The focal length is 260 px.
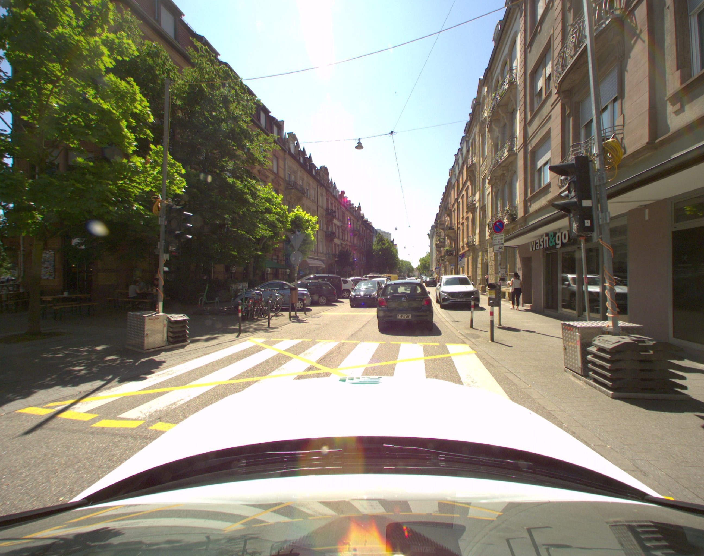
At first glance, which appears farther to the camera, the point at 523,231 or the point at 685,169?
the point at 523,231

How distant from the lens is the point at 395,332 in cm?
724

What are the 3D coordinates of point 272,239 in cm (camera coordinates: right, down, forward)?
(-614, -271, 1924)

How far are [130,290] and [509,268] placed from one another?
2098 cm

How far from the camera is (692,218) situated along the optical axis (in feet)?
15.8

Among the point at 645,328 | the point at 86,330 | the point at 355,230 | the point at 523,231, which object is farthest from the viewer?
the point at 355,230

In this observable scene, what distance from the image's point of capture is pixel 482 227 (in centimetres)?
2170

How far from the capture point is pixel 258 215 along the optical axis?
12.7 m

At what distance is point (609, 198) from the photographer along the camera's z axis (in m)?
5.38

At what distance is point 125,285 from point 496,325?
58.0ft

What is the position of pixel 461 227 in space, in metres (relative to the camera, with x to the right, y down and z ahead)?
(12.96, -5.95, 32.73)

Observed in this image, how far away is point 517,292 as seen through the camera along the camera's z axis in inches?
465

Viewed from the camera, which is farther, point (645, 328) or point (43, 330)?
point (43, 330)

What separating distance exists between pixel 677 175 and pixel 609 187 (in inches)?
40.0

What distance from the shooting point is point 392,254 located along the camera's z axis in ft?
233

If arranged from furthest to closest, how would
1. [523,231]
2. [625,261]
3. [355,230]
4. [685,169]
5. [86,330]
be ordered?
[355,230]
[523,231]
[86,330]
[625,261]
[685,169]

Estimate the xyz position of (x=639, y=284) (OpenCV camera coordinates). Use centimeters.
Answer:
(640, 18, 597)

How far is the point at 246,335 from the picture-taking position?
743 centimetres

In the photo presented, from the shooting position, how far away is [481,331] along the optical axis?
716 centimetres

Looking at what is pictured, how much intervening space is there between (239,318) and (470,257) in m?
23.7

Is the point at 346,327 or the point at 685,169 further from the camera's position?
the point at 346,327

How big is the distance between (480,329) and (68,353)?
31.3ft

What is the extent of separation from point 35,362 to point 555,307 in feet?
57.7
